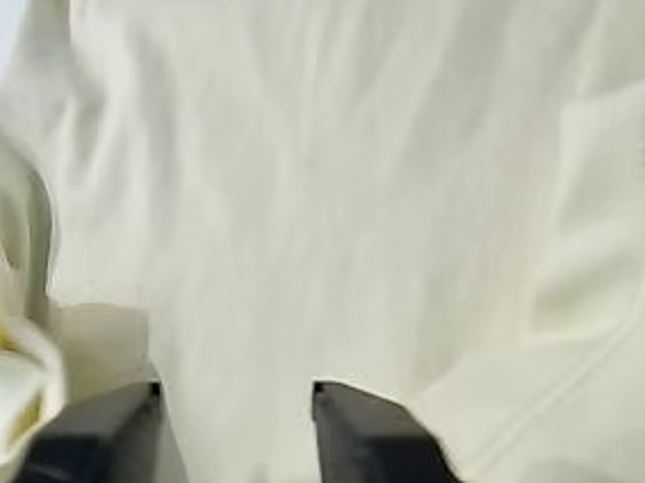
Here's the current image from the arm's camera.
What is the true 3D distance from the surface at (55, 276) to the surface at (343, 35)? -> 0.125 meters
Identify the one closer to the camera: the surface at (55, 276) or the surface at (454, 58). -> the surface at (454, 58)
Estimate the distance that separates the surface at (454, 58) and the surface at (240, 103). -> 0.070 meters
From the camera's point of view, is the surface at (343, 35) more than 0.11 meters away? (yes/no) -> yes
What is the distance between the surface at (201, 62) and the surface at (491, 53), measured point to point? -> 0.105 meters
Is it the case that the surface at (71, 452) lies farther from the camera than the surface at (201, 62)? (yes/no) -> no
